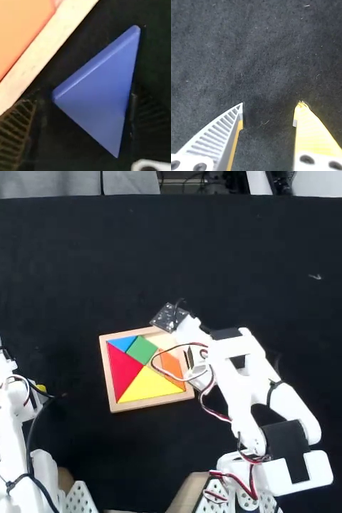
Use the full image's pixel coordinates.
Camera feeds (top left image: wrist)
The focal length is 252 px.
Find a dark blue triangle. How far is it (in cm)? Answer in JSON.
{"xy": [102, 91], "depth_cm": 11.4}
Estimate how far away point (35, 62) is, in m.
0.11
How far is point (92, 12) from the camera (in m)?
0.10
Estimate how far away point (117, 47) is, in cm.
10.7
